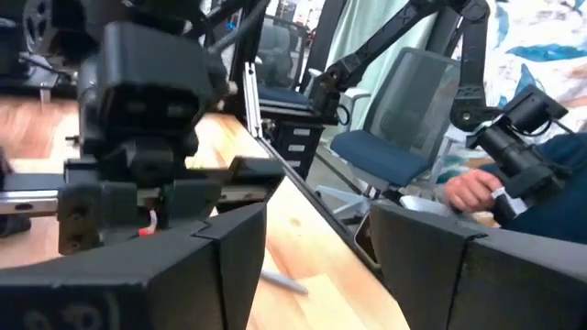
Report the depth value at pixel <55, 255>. 8.9in
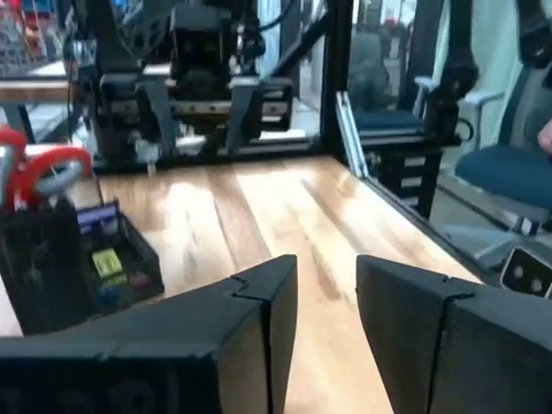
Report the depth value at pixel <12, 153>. 9.1in
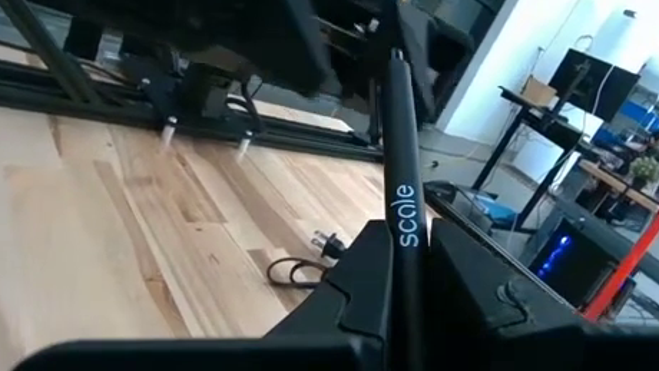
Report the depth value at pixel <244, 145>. 24.7in
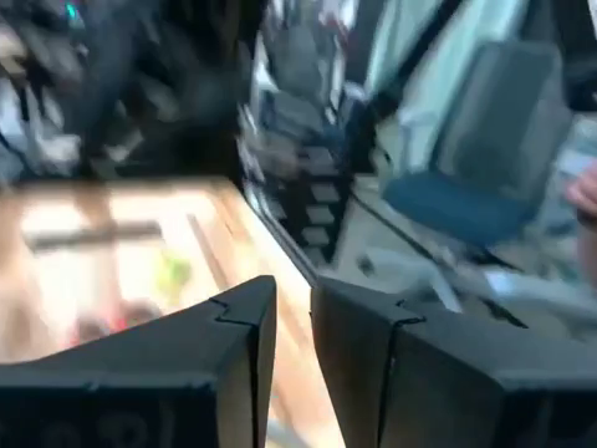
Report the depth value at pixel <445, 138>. 78.9in
